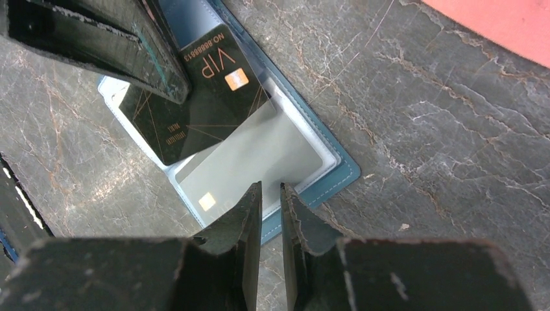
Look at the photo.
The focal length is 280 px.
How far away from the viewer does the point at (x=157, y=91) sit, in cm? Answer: 14.6cm
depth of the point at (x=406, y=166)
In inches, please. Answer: 5.6in
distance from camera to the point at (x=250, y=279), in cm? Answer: 8.2cm
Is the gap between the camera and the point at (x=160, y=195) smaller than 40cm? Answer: Yes
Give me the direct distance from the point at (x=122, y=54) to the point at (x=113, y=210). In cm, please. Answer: 13.5cm
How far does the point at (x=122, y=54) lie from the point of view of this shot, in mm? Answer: 138mm
